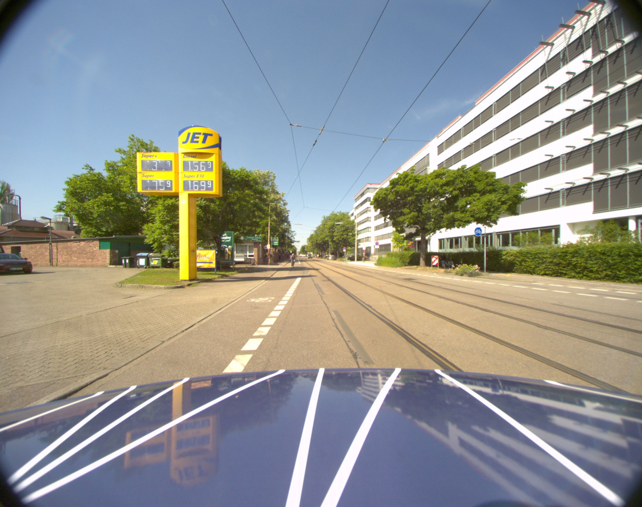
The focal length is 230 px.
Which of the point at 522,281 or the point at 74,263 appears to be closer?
the point at 522,281

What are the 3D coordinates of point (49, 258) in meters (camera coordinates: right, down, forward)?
(-32.82, 0.26, 27.08)

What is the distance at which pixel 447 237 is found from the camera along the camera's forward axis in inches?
1393

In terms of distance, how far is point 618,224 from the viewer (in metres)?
17.1

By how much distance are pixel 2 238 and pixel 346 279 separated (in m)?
48.0

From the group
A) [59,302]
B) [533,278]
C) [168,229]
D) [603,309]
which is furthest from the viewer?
[168,229]

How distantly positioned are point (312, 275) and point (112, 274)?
14.9 metres

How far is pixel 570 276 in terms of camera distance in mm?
12711

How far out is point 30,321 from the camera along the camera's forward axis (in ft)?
19.0

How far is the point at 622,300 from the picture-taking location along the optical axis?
7646 mm

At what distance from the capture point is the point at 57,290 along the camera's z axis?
395 inches

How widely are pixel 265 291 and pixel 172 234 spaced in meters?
9.65

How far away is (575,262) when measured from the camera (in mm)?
12307

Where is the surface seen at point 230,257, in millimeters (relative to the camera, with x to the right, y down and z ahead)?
(-7398, 118, 18168)

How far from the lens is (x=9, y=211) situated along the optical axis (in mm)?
53981

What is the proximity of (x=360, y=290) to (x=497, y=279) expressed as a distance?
373 inches

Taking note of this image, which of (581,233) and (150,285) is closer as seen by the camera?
(150,285)

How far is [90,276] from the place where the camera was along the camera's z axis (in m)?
15.3

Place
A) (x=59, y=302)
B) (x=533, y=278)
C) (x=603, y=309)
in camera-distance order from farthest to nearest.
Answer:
1. (x=533, y=278)
2. (x=59, y=302)
3. (x=603, y=309)

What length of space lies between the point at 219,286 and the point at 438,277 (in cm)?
1391

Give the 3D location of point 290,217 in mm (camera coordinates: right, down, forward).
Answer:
(-9908, -11748, 69678)

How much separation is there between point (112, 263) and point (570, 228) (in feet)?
146

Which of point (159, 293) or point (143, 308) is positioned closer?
point (143, 308)
